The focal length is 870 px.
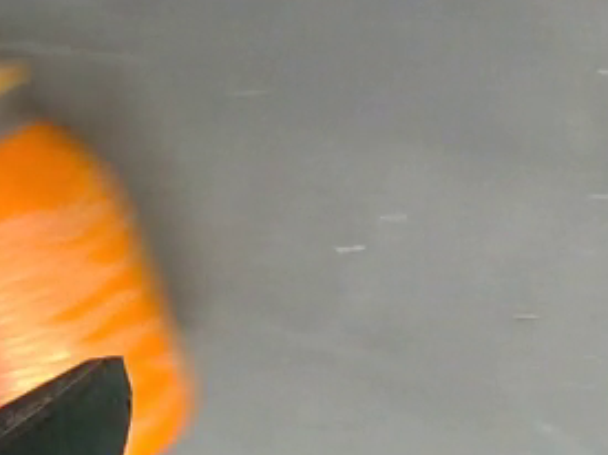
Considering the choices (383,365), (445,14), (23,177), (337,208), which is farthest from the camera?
(383,365)

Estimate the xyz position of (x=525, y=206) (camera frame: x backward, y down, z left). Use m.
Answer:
(-0.241, -0.006, -0.063)

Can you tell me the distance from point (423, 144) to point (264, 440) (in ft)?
0.38

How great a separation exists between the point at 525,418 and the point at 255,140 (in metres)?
0.13

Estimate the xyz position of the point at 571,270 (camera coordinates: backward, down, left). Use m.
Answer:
(-0.249, 0.013, -0.079)

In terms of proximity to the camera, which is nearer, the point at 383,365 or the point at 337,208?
the point at 337,208

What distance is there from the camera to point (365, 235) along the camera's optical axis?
0.817ft

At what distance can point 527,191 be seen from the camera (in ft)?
0.78

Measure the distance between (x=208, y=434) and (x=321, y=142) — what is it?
0.11 metres

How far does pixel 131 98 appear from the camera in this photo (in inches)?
9.25

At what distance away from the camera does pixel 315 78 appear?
0.23 m

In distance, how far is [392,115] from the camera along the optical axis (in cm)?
23.2

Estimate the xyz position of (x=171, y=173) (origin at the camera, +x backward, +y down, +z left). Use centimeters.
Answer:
(-24.4, -1.5, 3.6)

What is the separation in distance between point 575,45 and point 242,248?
108 mm

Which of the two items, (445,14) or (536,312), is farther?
(536,312)

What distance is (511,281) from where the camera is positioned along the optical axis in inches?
9.93

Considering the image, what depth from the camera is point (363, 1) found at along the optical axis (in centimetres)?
21.9

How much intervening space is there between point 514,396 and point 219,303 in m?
0.10

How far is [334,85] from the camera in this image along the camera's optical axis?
0.23 meters

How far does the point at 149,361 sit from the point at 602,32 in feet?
0.46

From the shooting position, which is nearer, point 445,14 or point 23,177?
point 23,177

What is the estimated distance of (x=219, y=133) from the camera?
0.24 metres

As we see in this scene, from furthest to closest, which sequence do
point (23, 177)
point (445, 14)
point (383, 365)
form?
point (383, 365) → point (445, 14) → point (23, 177)
